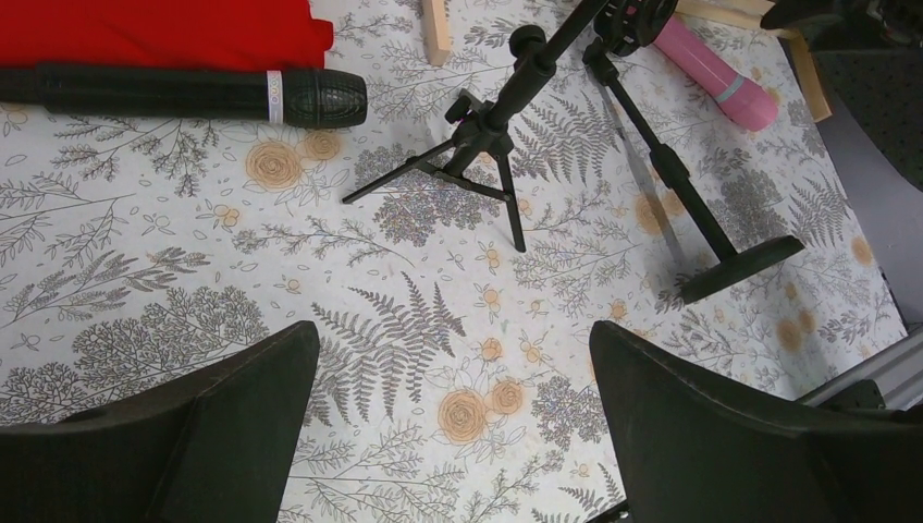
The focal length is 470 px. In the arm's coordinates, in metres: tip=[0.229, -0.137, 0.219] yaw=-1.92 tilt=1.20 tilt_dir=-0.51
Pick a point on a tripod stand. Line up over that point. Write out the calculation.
Tripod stand: at (482, 117)
Spot straight below the gripper: (348, 371)
Gap right in the picture ~ 0.060 m
Gap up in the picture ~ 0.161 m
Picture right, in the arm's axes = (cos(yaw), sin(yaw)) = (cos(-1.92), sin(-1.92)) = (-0.342, -0.940)
Picture up, in the arm's axes = (-sin(yaw), cos(yaw)) = (0.940, -0.342)
Move = gap right * picture right + gap up * picture up = 0.060 * (-0.342, -0.940) + 0.161 * (0.940, -0.342) = (0.131, -0.111) m
Target = tip + move = (0.229, -0.137) + (0.131, -0.111) = (0.360, -0.248) m
Length of the move = sqrt(0.131**2 + (-0.111)**2) = 0.172 m
Lined up to begin with (within 0.02 m)? 0.172 >= 0.02, so no
